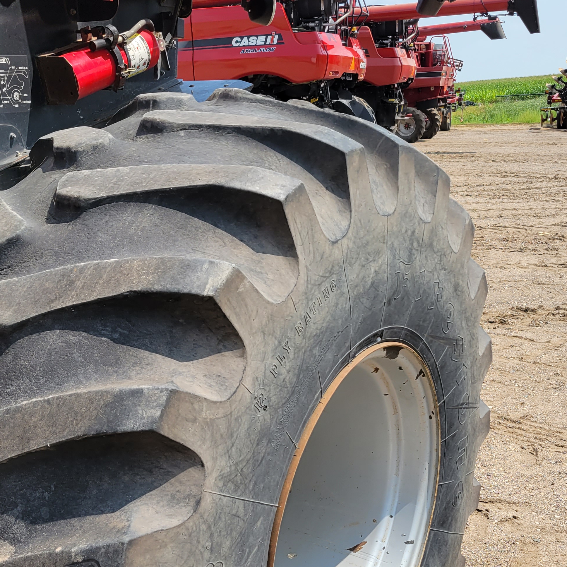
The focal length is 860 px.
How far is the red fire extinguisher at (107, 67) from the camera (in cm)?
212.1
